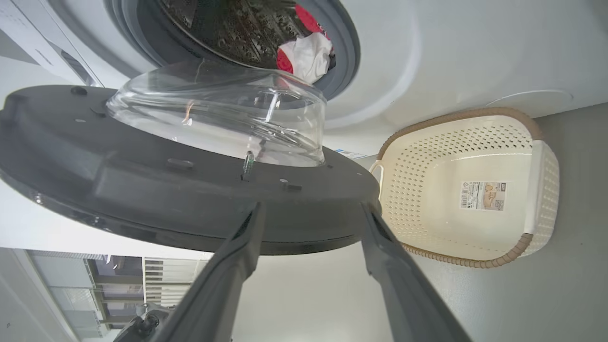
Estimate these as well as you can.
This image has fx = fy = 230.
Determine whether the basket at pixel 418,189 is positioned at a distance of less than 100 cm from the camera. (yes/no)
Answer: Yes
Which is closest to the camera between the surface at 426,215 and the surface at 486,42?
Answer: The surface at 486,42
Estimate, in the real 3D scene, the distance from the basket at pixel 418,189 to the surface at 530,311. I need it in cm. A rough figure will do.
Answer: 28 cm
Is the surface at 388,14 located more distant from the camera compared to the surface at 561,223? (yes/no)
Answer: No
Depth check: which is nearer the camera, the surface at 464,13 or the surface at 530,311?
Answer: The surface at 464,13
